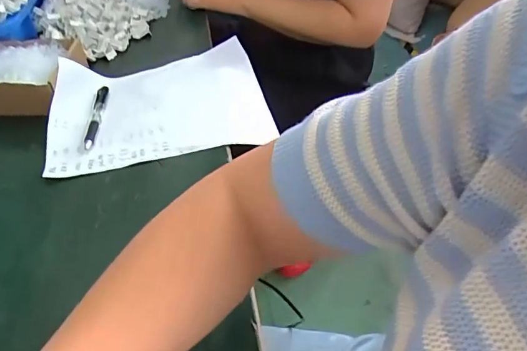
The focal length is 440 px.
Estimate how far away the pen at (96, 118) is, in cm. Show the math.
Edge pixels: (104, 85), (86, 150)
Real span across the line of sight ≈ 9.1 cm
Apparent span = sqrt((104 - 86)^2 + (150 - 85)^2) = 67 px
Distance from the camera = focal length * real span / apparent span = 440 * 9.1 / 67 = 59.8 cm
